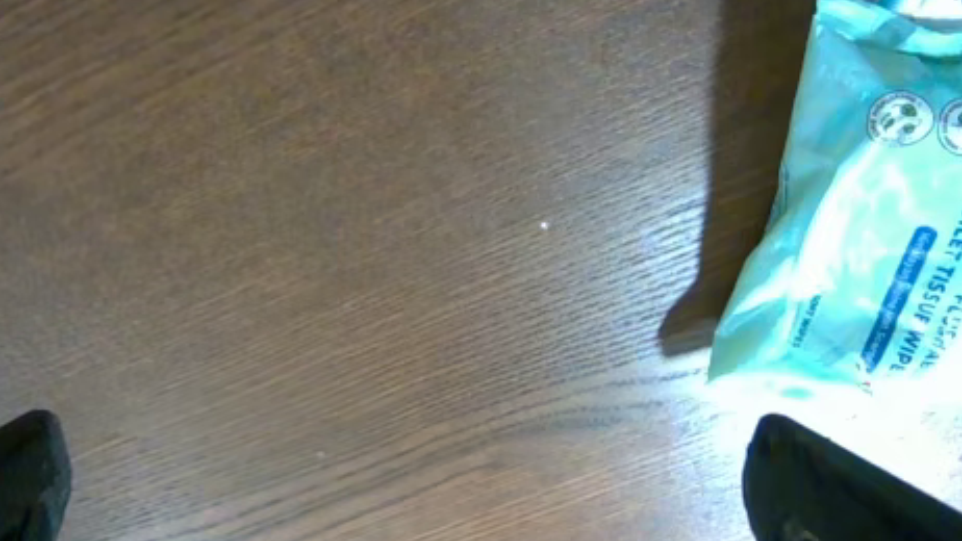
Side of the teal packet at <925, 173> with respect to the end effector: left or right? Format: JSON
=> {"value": "right"}
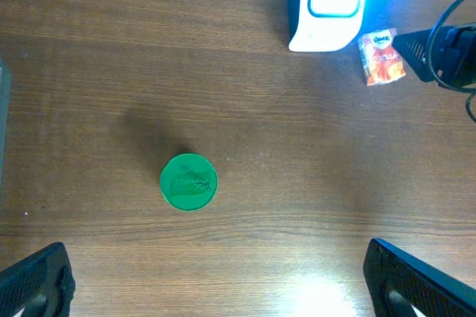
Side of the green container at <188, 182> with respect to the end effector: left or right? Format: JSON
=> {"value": "left"}
